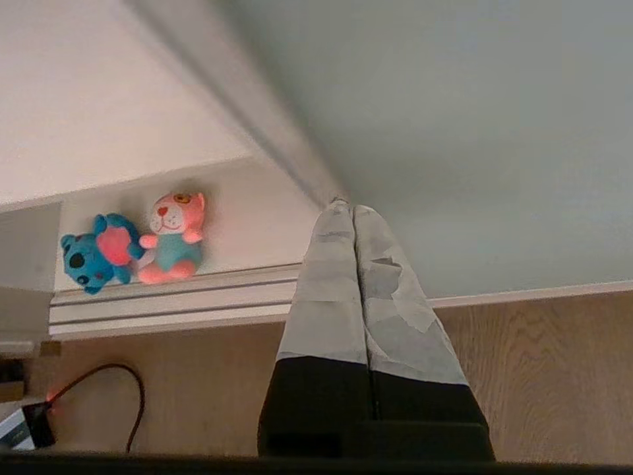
(1) Camera distance of the spot at pixel <552, 422>?
Solution: The spot at pixel <552, 422> sits about 75.5 centimetres away.
(2) What's the depth of the spot at pixel <95, 38> in this frame?
Solution: It's about 44.7 centimetres away.
(3) Tell me which of the spot at pixel <185, 232> and the spot at pixel <82, 355> sits nearer to the lens.
Solution: It looks like the spot at pixel <185, 232> is nearer.
(4) What's the z-distance of the spot at pixel <217, 259> from the camera?
Solution: The camera is 89.3 centimetres from the spot at pixel <217, 259>.
(5) What's the range from the camera to the spot at pixel <215, 224>?
Solution: The depth is 91.3 centimetres.
(6) The spot at pixel <45, 419> — depth?
Solution: 98.5 centimetres from the camera.
